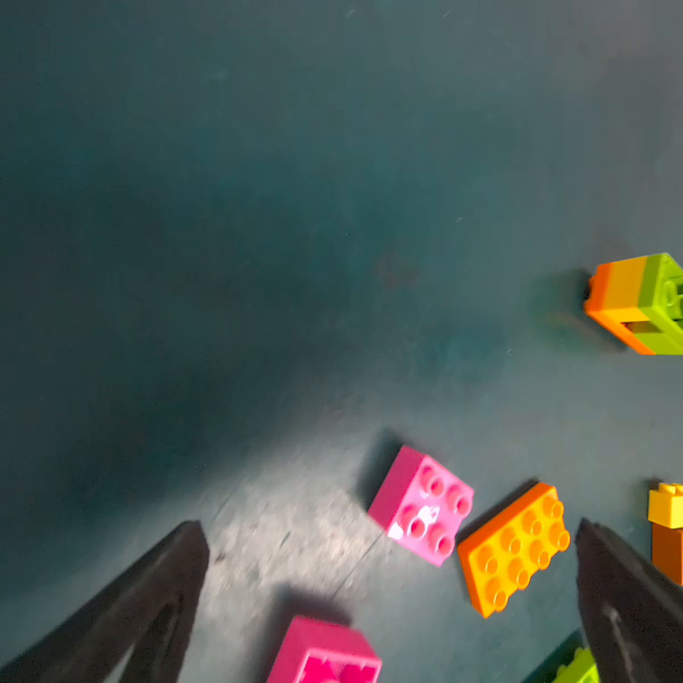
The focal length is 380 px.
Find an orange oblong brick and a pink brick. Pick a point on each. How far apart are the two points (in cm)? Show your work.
Orange oblong brick: pixel (512, 546), depth ≈ 18.3 cm
Pink brick: pixel (421, 506), depth ≈ 15.2 cm
Gap in the image plane ≈ 5.6 cm
Depth gap = 18.3 - 15.2 = 3.1 cm
Distance = √(gap in the image plane² + depth gap²) = √(5.6² + 3.1²) = 6.4 cm
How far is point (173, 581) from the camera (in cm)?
8.1
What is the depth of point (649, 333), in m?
0.223
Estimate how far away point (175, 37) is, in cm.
13.0
